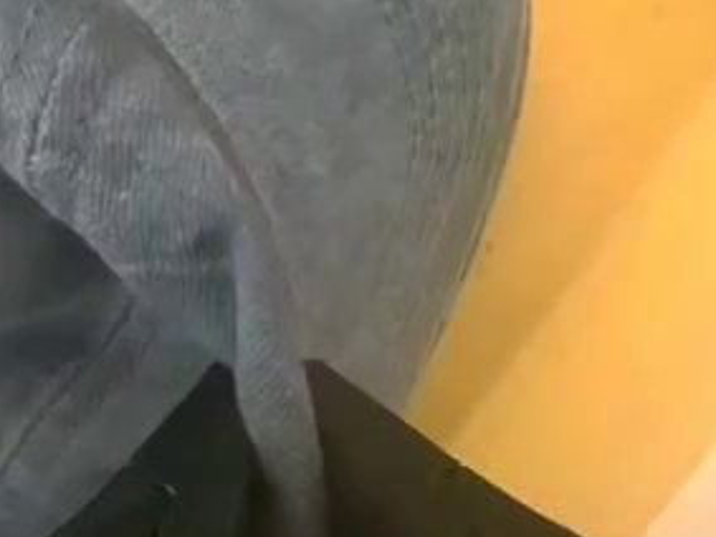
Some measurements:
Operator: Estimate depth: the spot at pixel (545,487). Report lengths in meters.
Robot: Maybe 0.20 meters.
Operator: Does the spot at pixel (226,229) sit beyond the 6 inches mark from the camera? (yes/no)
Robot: No
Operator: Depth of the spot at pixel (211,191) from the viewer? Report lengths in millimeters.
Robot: It's roughly 95 millimeters from the lens.
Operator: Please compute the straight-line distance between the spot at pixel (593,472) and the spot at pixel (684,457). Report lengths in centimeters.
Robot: It's about 2 centimeters.
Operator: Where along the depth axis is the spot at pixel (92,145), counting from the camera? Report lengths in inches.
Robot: 4 inches or so.
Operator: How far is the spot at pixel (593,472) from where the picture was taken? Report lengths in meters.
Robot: 0.20 meters or so.
